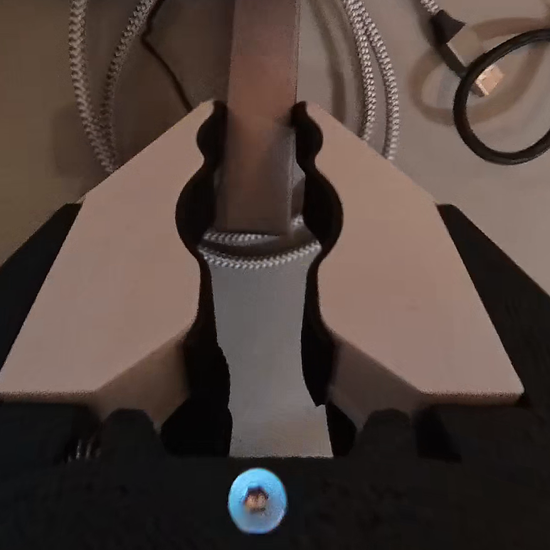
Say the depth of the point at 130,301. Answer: 7.9 cm
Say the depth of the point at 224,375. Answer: 16.6 cm
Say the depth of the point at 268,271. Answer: 16.7 cm
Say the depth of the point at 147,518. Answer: 5.6 cm
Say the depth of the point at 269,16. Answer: 14.3 cm
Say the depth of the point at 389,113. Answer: 16.8 cm
